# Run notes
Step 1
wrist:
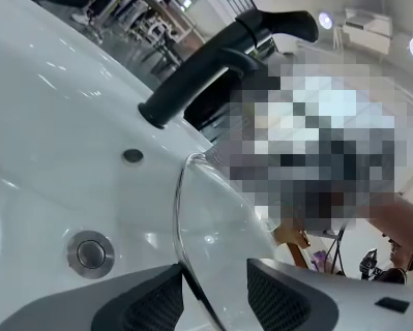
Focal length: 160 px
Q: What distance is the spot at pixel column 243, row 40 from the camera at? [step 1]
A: 0.146 metres.
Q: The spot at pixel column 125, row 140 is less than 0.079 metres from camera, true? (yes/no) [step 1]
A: No.
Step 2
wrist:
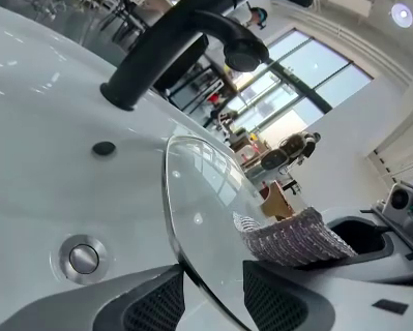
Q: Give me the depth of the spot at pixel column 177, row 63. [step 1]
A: 2.412 metres.
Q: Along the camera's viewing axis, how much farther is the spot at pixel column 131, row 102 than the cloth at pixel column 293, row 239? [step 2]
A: 0.090 metres.
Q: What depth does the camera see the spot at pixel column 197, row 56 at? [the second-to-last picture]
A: 0.160 metres.
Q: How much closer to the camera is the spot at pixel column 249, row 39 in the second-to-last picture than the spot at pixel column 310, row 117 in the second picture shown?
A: 3.354 metres.
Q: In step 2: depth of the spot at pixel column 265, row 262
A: 0.078 metres.
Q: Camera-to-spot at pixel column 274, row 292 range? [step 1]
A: 0.056 metres.
